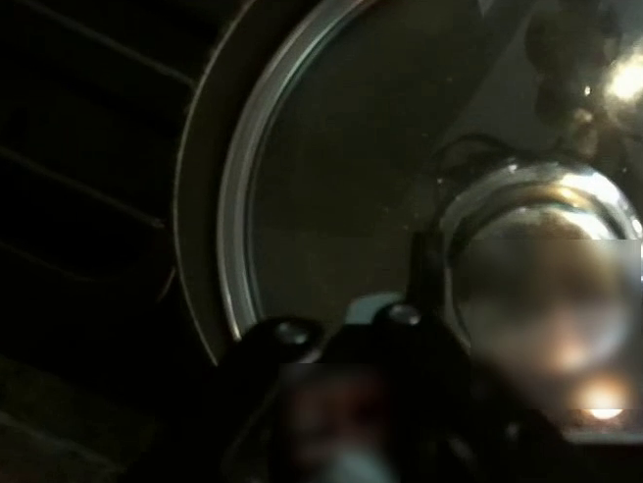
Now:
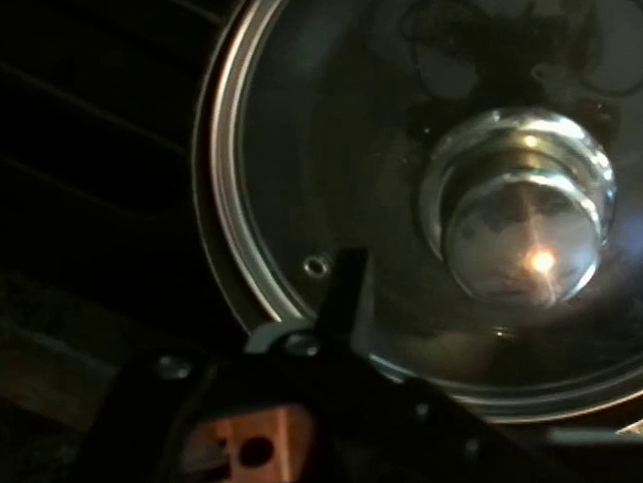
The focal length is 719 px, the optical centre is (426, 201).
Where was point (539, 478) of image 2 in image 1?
on the gripper
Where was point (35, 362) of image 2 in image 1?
out of view
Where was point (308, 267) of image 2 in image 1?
hidden
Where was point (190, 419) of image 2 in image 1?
on the gripper
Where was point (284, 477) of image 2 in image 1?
on the gripper
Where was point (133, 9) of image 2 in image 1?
[89, 59]
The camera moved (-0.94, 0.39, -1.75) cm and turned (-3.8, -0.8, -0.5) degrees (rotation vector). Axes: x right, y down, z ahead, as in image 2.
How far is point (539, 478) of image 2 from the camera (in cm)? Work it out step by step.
Match in image 1: it moves with the camera, so can't triangulate
Depth by eye ~ 7.7 cm
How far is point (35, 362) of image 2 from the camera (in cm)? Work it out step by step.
Match in image 1: out of view, so can't triangulate
Depth by eye ~ 34.1 cm
